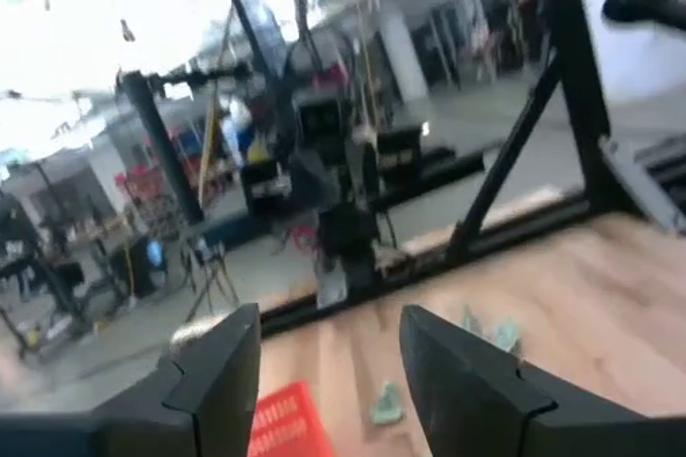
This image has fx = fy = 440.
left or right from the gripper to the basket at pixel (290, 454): Left.
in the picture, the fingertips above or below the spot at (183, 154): Below.
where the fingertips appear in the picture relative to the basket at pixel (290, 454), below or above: Above.
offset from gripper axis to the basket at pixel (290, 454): Left by 1.3 centimetres / down by 27.1 centimetres.
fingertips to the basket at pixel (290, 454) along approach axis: 22.5 centimetres.
